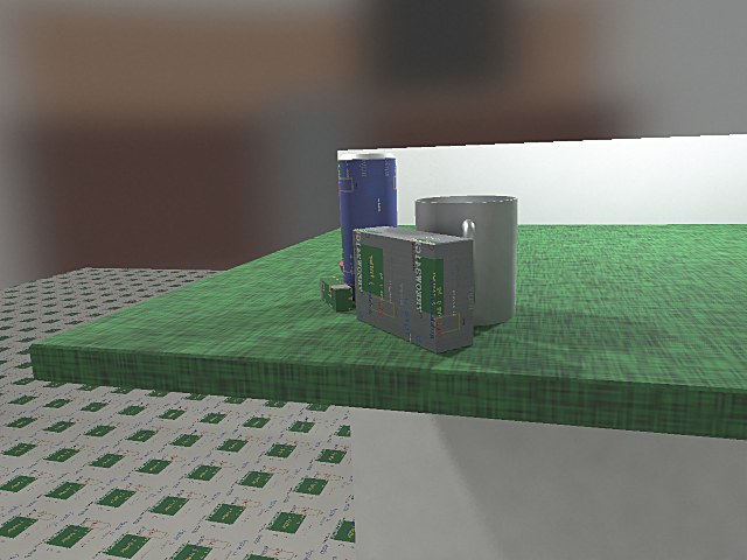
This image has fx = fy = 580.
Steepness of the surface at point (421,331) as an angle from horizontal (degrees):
90
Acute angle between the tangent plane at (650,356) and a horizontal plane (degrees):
0
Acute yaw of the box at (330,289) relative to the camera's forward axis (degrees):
19
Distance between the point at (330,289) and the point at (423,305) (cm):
14.1
